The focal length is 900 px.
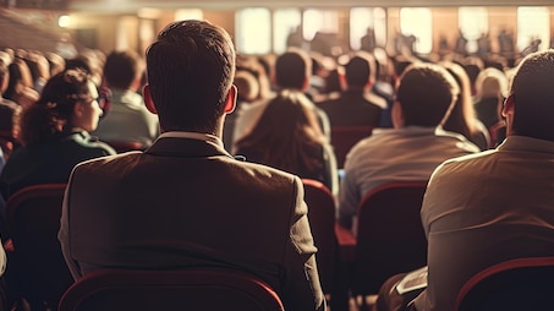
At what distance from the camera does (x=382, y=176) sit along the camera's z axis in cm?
336

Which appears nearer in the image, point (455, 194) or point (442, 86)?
point (455, 194)

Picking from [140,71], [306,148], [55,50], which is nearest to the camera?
[306,148]

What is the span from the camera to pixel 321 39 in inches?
897

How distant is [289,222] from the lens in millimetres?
1778

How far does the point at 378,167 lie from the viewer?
3.38 metres

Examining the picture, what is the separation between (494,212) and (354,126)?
397 centimetres

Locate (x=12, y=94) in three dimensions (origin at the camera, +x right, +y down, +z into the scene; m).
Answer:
(-1.75, -0.40, 5.99)

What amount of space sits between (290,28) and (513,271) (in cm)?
2411

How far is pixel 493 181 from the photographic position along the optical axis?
2.03 meters

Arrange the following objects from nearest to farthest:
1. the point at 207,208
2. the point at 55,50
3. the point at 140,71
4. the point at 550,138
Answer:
1. the point at 207,208
2. the point at 550,138
3. the point at 140,71
4. the point at 55,50

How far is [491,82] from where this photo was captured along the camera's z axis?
599cm

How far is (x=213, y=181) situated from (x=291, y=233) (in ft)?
0.61

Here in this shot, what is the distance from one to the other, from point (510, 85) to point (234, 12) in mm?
25334

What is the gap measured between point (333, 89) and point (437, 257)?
17.0 feet

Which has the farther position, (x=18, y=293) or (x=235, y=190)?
(x=18, y=293)

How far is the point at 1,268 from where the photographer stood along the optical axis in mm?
2520

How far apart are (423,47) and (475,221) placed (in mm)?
26711

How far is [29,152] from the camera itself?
330 centimetres

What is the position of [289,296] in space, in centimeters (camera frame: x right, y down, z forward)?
(3, 29, 184)

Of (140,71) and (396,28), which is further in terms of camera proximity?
(396,28)

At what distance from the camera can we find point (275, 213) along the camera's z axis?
177 cm

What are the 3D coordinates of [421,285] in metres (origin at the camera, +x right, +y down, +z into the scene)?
(0.40, 0.36, 2.50)
